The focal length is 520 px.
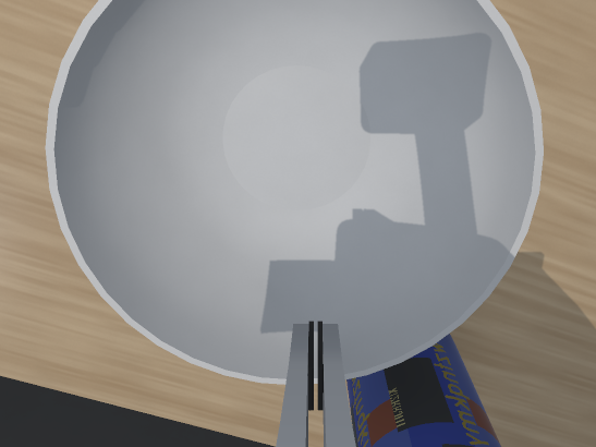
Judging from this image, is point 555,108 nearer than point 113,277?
No

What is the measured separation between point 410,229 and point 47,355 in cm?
22.3

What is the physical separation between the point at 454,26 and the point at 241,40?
0.300ft

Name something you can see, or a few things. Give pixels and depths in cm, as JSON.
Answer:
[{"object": "bowl", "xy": [294, 156], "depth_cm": 25.9}, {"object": "can", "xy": [425, 423], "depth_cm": 22.1}]

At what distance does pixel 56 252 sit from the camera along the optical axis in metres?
0.28

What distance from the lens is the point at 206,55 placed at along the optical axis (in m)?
0.23

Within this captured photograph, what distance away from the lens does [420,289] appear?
0.24 meters

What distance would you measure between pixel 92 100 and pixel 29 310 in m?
0.15

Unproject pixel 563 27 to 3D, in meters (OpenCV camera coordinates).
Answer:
(0.122, -0.090, 0.239)

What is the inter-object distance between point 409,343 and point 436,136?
94 millimetres

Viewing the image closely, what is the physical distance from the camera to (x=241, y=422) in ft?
1.09

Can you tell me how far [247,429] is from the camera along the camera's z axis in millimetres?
335

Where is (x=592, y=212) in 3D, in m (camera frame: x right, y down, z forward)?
(0.156, -0.006, 0.275)

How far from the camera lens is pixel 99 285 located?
0.684ft

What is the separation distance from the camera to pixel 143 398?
0.33 metres

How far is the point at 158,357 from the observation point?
1.025 feet
